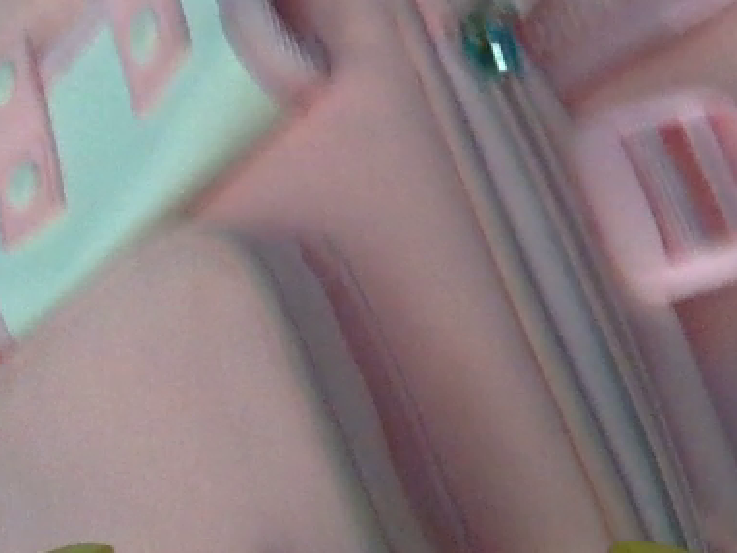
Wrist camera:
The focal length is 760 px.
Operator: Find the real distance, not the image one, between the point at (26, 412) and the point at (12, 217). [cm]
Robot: 5.4 cm
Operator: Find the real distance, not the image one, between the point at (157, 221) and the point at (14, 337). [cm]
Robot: 5.3 cm
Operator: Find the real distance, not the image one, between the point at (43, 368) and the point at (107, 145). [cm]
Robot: 5.3 cm
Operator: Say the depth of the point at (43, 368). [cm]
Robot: 16.8 cm
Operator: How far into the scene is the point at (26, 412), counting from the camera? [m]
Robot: 0.171 m
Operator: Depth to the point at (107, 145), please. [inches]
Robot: 6.9 in
